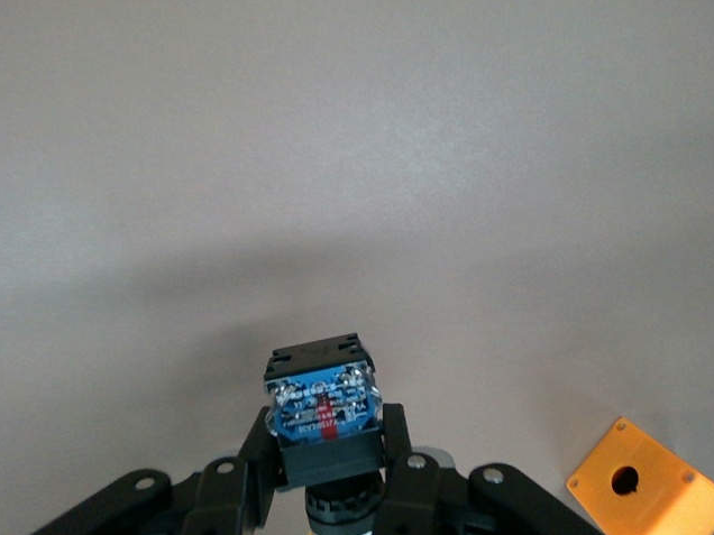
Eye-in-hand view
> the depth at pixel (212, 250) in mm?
299 mm
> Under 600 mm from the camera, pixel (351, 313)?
yes
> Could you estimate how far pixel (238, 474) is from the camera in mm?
113 mm
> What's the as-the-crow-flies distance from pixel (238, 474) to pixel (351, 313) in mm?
201 mm
